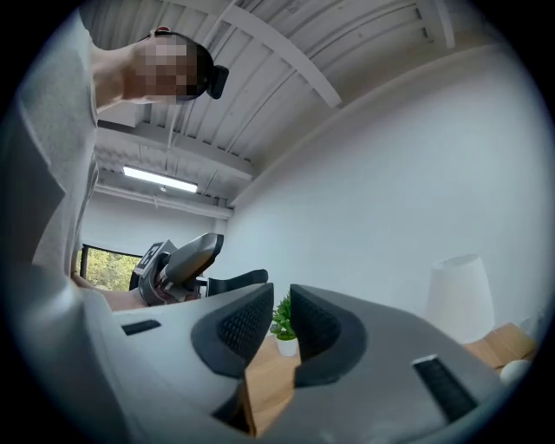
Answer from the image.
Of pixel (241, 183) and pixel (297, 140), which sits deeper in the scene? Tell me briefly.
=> Seen from the camera, of pixel (241, 183) and pixel (297, 140) the further one is pixel (241, 183).
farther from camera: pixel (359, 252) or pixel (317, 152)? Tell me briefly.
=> Of pixel (359, 252) and pixel (317, 152), the one farther from the camera is pixel (317, 152).
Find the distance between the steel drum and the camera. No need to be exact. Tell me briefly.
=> I can't see the steel drum here.
